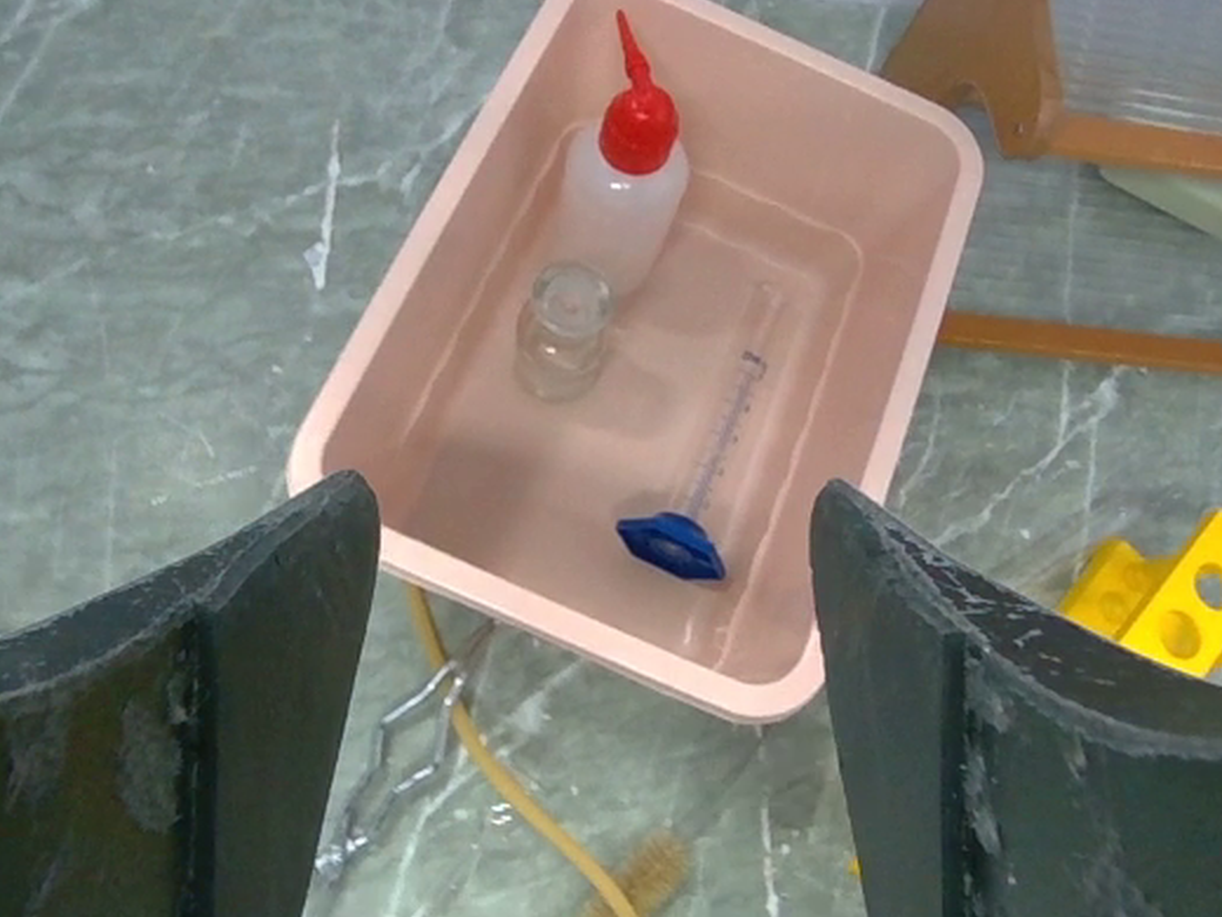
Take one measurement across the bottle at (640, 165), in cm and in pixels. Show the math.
Actual span: about 5.8 cm
Edge pixels: (572, 140), (687, 182)
Span in pixels = sqrt((687 - 572)^2 + (182 - 140)^2) = 122 px
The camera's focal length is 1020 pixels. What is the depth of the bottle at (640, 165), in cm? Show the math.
Distance = focal length * actual span / span in pixels = 1020 * 5.8 / 122 = 48.5 cm
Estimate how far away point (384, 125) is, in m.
0.58
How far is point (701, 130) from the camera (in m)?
0.54
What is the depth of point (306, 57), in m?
0.59
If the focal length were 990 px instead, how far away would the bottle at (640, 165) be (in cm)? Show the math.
Distance = focal length * actual span / span in pixels = 990 * 5.8 / 122 = 47.1 cm
